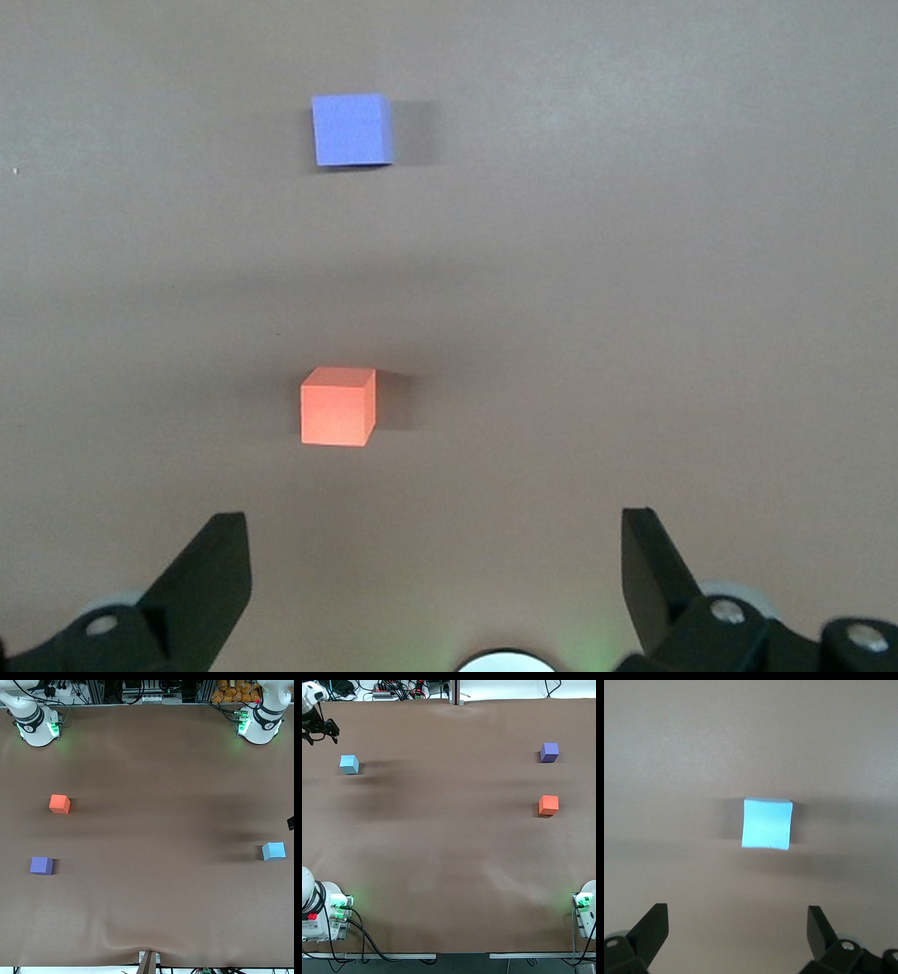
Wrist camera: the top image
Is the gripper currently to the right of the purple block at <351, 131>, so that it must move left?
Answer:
yes
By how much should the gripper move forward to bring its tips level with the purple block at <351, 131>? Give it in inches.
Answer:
approximately 16.1 in
